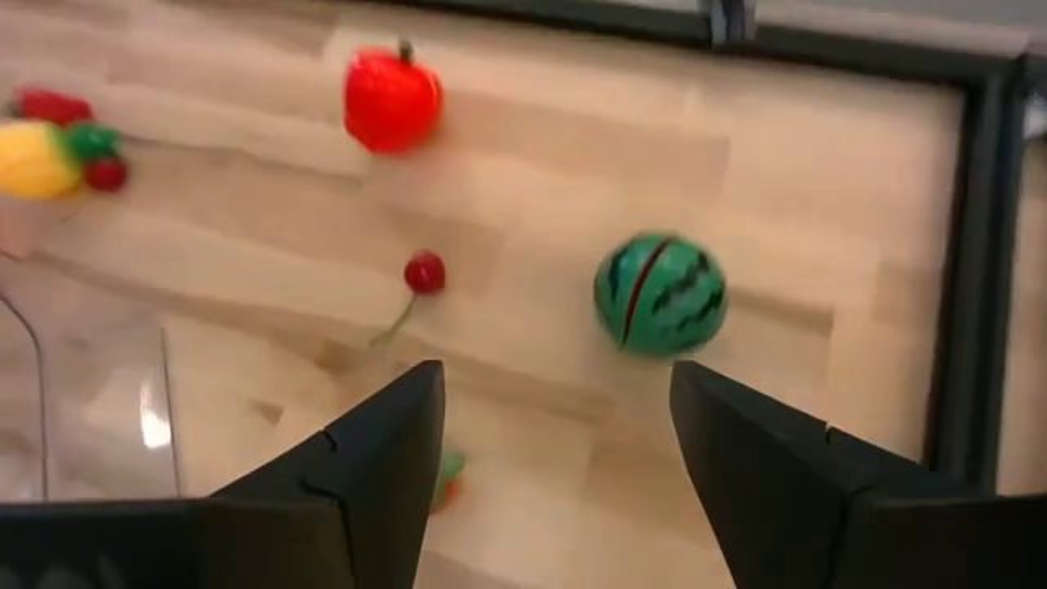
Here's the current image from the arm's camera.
Input: The striped green watermelon width? [meters] Roughly is fine. Leave out the unit.
Output: 0.06
Input: Estimate how far from the lens the striped green watermelon is. [meters] Roughly is fine. Leave out the unit.
Output: 0.24
Input: Between the striped green watermelon at column 658, row 295 and the cherry at column 422, row 272, what's the distance? [meters] Roughly is fine. Leave out the unit.
Output: 0.13
Input: How far does the camera sit from the cherry? [meters] Roughly is fine. Leave out the unit.
Output: 0.30
